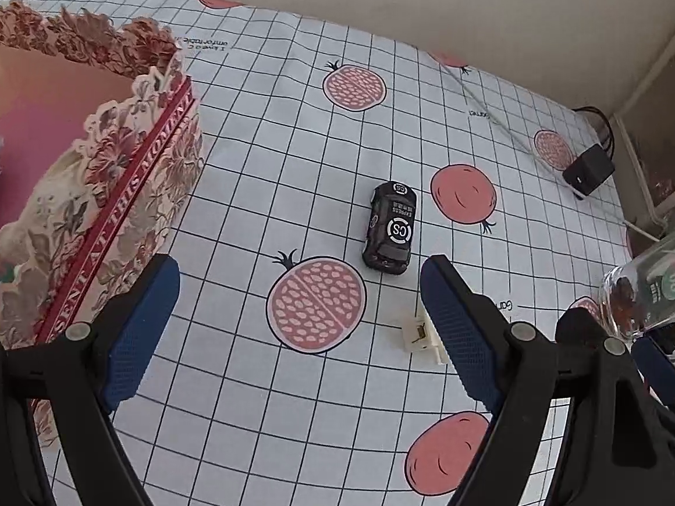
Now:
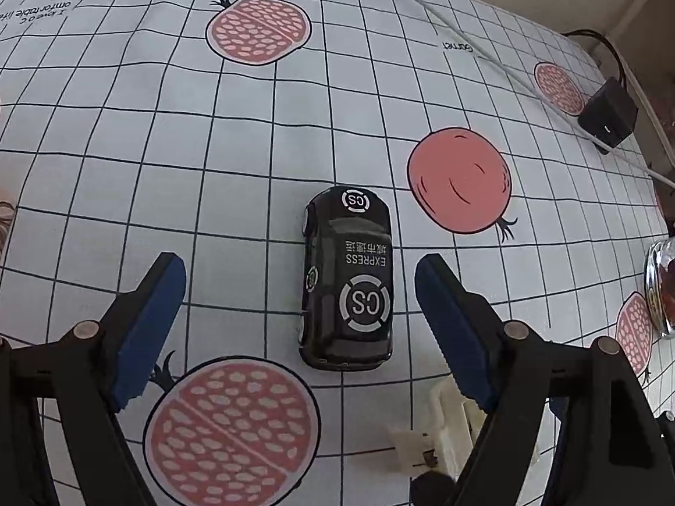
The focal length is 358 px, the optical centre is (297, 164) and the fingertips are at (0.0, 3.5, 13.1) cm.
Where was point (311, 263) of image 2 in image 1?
[374, 215]
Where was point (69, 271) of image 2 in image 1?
[239, 202]
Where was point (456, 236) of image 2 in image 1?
[454, 223]
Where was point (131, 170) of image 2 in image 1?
[280, 156]
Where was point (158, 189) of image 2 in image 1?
[295, 169]
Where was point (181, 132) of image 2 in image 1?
[309, 141]
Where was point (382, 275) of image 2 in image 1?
[408, 220]
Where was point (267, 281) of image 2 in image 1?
[349, 223]
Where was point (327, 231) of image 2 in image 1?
[384, 198]
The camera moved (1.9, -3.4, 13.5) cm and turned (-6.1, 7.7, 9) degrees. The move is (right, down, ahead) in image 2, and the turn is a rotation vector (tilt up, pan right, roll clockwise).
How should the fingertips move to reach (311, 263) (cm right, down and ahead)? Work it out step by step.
Same point in image 1: (374, 215)
Lens distortion: small
Without the rotation = (374, 215) rotated by (6.1, -7.7, -9) degrees = (328, 167)
Shift in y = 167 − 263 = -96 px
Pixels from centre = 167 − 164 = 3 px
Depth = (focal length × move down − pixels from centre × move ahead) ÷ shift = (358 × (-3.4) − 3 × 13.5) ÷ (-96) = (-1217.2 − 40.5) ÷ (-96) = -1257.7 ÷ (-96) = 13.1 cm
Right of the camera = (x − centre x) × depth ÷ focal length = (311 − 297) × 13.1 ÷ 358 = 0.5 cm
Down from the camera = (y − centre y) × depth ÷ focal length = (263 − 164) × 13.1 ÷ 358 = 3.6 cm
Offset = (right, down, depth) − fingertips = (0.5, 3.6, 13.1) − (0.0, 3.5, 13.1) = (0.5, 0.1, 0.0) cm
Would the fingertips close on that exact spot? yes
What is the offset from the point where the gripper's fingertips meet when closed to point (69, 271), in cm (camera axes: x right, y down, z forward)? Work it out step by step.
Same point in image 1: (239, 202)
Lens distortion: too large to triangulate
Depth ≈ 12.0 cm
Right of the camera ≈ -9.3 cm
Down from the camera ≈ 4.4 cm
Offset = (right, down, depth) − fingertips = (-9.3, 4.4, 12.0) − (0.0, 3.5, 13.1) = (-9.3, 0.9, -1.1) cm
Would the fingertips close on that exact spot? no
